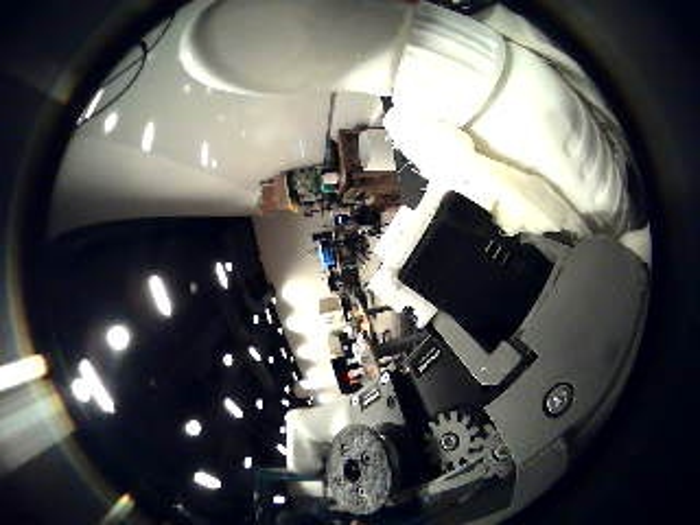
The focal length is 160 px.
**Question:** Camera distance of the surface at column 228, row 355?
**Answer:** 3.22 metres

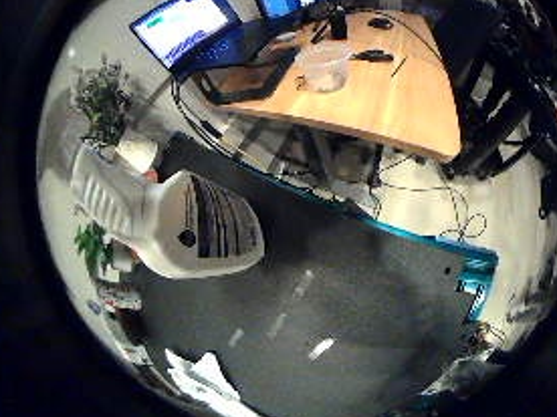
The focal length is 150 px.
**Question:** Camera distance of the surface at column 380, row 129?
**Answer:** 0.18 metres

